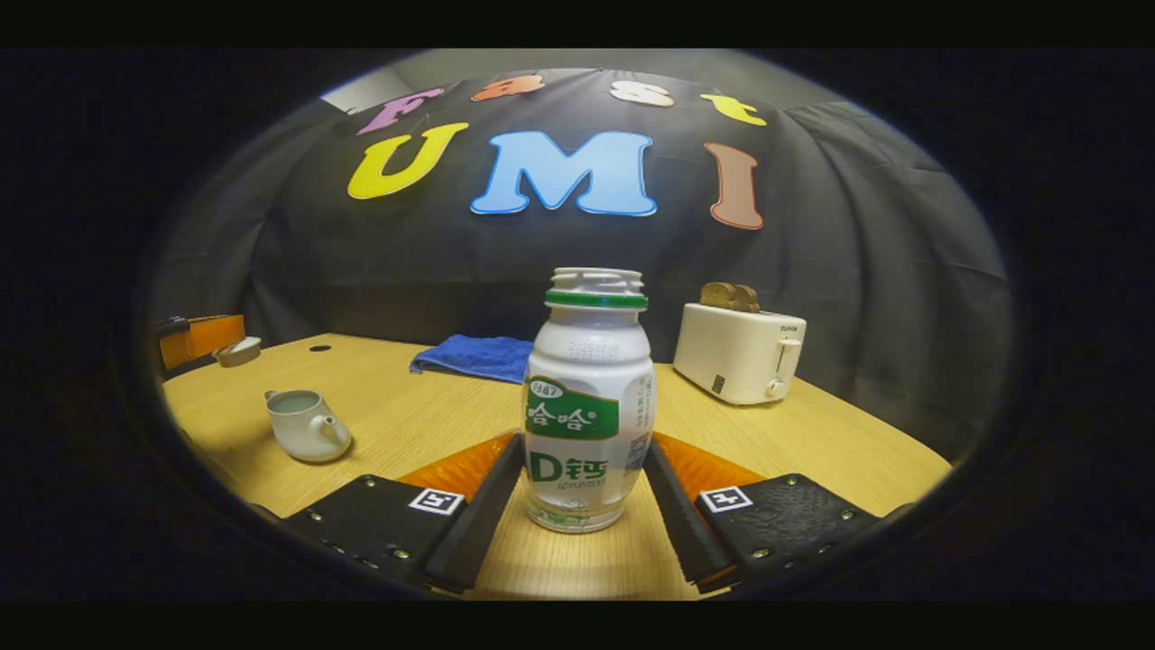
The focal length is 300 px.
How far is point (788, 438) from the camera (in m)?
0.270
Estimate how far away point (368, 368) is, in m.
0.439
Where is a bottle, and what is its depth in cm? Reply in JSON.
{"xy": [591, 389], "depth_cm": 10.9}
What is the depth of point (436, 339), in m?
0.628
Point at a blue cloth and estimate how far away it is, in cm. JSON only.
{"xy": [483, 357], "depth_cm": 47.3}
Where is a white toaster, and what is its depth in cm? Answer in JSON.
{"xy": [740, 348], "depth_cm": 34.7}
